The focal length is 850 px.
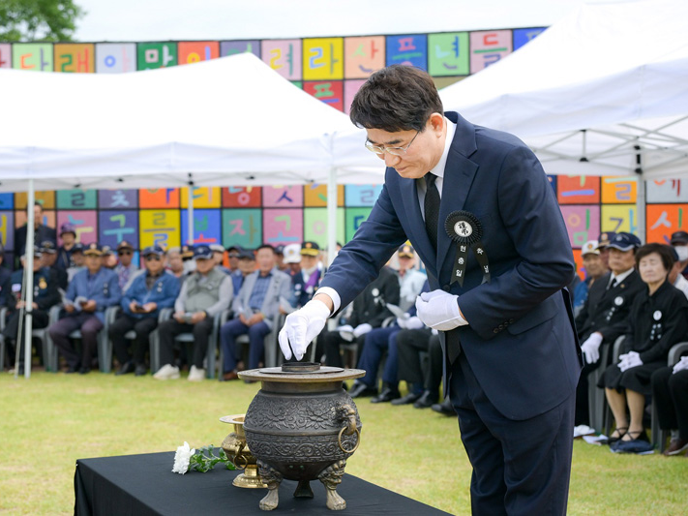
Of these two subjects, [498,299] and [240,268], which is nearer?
[498,299]

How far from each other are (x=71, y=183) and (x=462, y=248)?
916cm

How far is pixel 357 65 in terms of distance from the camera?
1232 centimetres

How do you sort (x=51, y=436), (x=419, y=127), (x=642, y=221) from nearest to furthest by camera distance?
(x=419, y=127) < (x=51, y=436) < (x=642, y=221)

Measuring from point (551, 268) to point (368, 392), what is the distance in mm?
5966

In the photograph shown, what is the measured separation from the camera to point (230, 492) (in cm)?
263

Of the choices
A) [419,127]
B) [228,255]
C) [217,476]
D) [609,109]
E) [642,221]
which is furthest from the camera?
[228,255]

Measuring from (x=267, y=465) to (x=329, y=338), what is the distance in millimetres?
5756

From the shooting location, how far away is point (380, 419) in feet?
21.3

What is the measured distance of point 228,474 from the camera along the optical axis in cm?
290

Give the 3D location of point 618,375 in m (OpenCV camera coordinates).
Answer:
(1.79, 0.76, 5.51)

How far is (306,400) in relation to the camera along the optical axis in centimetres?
237

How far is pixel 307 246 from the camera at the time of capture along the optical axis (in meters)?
9.02

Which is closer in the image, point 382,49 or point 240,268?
point 240,268

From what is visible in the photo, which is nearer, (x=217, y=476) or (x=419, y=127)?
(x=419, y=127)

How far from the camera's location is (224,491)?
2.64m

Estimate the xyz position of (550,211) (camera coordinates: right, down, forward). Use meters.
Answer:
(0.47, -0.11, 1.93)

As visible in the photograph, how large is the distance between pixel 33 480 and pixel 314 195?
316 inches

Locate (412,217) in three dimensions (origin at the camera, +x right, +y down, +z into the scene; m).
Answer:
(0.17, -0.10, 2.15)

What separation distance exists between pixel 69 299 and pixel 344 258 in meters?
8.12

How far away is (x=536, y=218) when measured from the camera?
1904 mm

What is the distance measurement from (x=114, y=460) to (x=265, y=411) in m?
0.97

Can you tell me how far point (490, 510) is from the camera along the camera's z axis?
2142 millimetres
